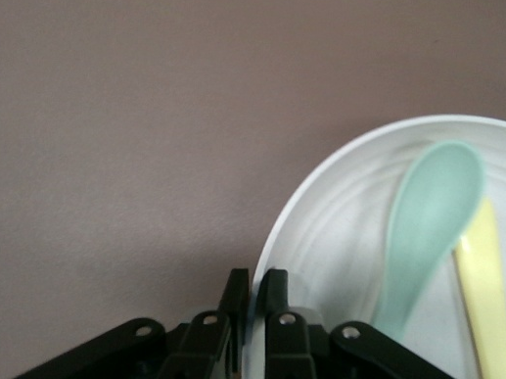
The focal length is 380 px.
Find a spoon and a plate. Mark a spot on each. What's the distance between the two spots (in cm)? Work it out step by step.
Spoon: pixel (440, 191), depth ≈ 19.2 cm
Plate: pixel (328, 235), depth ≈ 18.6 cm
Gap across the image ≈ 6.2 cm
Depth gap = 19.2 - 18.6 = 0.6 cm
Total distance = sqrt(gap across the image^2 + depth gap^2) = sqrt(6.2^2 + 0.6^2) = 6.2 cm
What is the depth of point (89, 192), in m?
0.19
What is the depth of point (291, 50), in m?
0.22
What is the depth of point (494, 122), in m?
0.18
